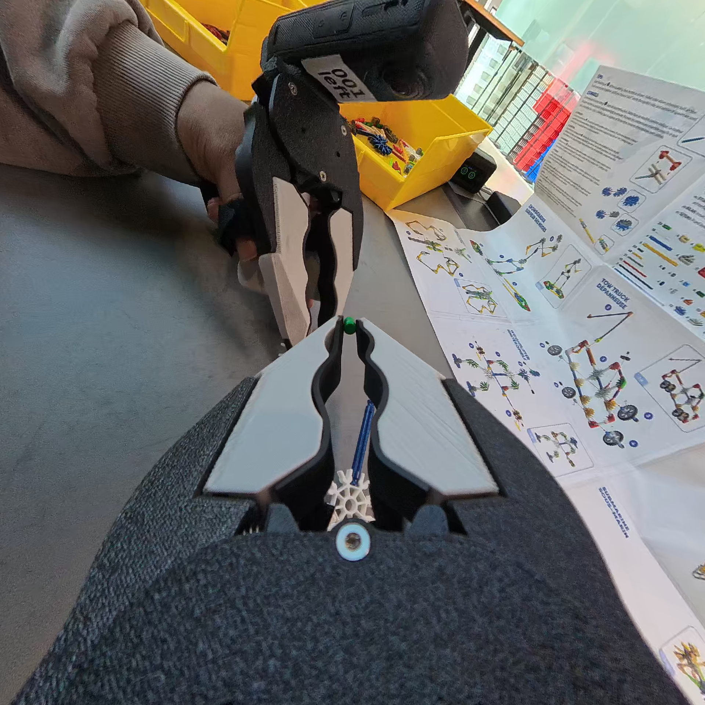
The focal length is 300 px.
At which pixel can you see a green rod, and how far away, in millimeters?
(349, 325), 142 millimeters

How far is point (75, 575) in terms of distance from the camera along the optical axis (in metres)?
0.120

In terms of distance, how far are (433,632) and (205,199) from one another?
0.271 meters

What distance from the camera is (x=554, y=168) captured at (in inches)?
15.67

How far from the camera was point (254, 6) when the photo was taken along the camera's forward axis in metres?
0.321

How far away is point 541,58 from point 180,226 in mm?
5874

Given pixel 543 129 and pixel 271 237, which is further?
pixel 543 129

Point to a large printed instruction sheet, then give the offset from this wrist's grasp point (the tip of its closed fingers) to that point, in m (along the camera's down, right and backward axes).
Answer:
(572, 343), offset (0.003, 0.271, -0.213)

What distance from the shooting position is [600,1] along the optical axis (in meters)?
3.327

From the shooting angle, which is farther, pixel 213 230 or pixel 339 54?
pixel 213 230

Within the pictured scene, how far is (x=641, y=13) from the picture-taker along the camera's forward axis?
3013 millimetres

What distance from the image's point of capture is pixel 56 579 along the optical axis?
11.8cm

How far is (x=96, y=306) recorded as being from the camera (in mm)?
180

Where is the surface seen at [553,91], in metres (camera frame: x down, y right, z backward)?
(-3.438, 2.654, -3.898)

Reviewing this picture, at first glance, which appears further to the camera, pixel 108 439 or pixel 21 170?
pixel 21 170

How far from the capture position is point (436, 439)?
0.248ft

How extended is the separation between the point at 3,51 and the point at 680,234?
0.524 meters

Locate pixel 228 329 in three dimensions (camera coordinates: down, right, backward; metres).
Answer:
(-0.016, -0.088, -0.210)

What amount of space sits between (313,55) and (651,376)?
1.281 feet
